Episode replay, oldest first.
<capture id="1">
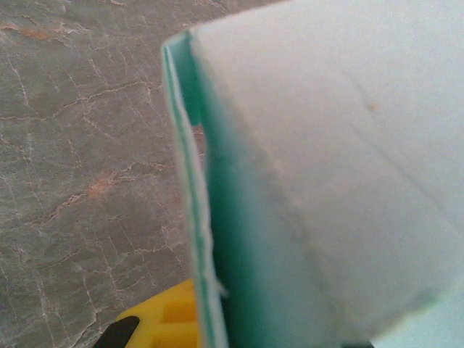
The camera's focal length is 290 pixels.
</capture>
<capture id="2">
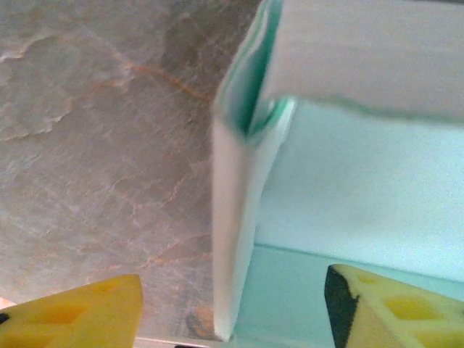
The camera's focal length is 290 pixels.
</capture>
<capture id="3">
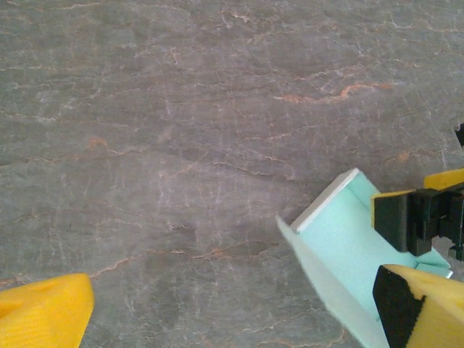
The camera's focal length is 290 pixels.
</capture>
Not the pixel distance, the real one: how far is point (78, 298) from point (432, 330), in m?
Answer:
approx 0.097 meters
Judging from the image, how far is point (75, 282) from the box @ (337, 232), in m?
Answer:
Roughly 0.306 meters in a straight line.
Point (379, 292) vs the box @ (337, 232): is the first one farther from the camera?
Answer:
No
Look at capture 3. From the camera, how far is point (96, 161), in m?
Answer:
Somewhere near 0.310 meters.
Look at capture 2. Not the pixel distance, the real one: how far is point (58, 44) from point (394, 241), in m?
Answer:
roughly 0.130 meters
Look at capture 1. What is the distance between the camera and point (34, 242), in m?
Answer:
About 0.149 meters from the camera.
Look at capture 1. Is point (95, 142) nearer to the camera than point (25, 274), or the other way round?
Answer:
That's point (25, 274).
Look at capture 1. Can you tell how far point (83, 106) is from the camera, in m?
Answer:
Point (83, 106) sits about 0.181 meters away.
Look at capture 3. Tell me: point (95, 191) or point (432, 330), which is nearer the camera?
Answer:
That would be point (432, 330).
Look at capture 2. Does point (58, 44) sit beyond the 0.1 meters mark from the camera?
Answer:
No
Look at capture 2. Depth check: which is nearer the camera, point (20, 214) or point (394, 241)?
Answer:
Point (394, 241) is closest.
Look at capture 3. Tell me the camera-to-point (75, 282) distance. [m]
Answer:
Somewhere near 0.086 meters.
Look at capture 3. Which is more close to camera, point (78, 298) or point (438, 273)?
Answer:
That's point (78, 298).
